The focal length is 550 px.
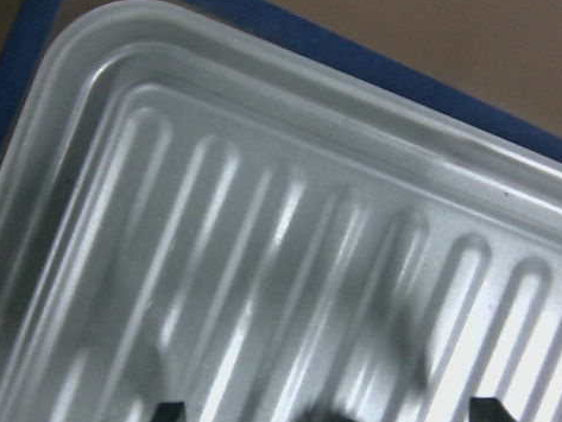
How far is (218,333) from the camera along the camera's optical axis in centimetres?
16.1

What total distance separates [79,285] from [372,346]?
3.43 inches

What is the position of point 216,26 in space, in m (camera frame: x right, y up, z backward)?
(-0.017, 0.050, -0.152)

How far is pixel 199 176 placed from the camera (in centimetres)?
15.9

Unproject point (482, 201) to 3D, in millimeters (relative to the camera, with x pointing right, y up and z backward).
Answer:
(60, 3, -164)

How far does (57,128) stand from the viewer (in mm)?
152

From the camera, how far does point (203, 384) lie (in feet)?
0.528

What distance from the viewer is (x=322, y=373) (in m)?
0.163

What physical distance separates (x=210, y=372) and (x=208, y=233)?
41 mm

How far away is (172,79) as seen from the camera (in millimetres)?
157

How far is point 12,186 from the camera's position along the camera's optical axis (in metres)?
0.153

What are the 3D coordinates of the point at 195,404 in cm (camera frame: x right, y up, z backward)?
(-2.5, -5.7, -16.1)

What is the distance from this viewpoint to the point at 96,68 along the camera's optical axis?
153mm

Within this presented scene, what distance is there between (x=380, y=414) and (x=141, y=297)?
79mm

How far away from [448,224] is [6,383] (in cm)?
13.6

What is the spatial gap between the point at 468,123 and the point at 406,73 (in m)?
0.024

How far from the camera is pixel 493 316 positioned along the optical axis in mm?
166

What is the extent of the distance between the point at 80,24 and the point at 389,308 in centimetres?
11.7
